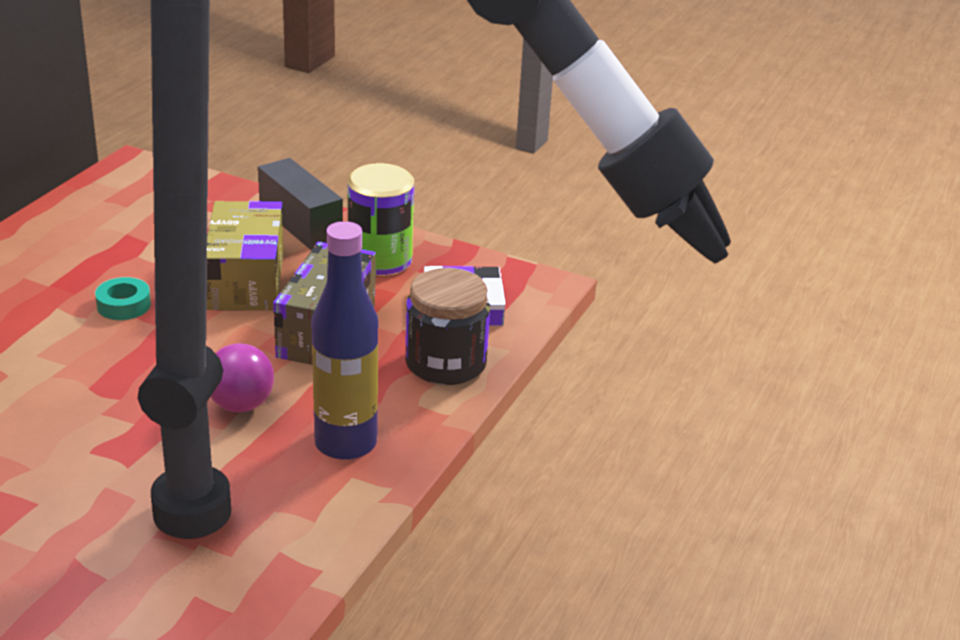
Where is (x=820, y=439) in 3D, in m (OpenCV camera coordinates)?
(0.583, 0.205, 2.382)

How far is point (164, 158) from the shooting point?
1.013 metres

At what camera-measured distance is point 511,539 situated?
2.137 metres

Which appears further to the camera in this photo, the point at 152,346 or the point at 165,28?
the point at 152,346

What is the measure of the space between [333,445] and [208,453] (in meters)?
0.147

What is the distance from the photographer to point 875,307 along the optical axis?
9.003 ft

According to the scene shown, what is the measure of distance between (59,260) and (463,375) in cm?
50.6

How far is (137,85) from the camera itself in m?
3.437

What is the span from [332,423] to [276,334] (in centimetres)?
17.3

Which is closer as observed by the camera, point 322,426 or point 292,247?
point 322,426

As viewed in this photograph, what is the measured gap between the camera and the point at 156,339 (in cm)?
111.8

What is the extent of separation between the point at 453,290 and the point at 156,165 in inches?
16.86

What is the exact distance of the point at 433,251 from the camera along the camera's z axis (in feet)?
5.352

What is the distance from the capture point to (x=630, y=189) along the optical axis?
0.936 metres

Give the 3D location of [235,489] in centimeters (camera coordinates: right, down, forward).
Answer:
(-22.2, 15.4, 126.4)

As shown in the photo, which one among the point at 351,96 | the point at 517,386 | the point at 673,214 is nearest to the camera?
the point at 673,214

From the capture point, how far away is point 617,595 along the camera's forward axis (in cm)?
204.7

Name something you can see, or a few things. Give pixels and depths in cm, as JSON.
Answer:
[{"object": "box", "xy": [244, 255], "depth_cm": 147.5}, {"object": "jar", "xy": [447, 326], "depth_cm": 136.6}]
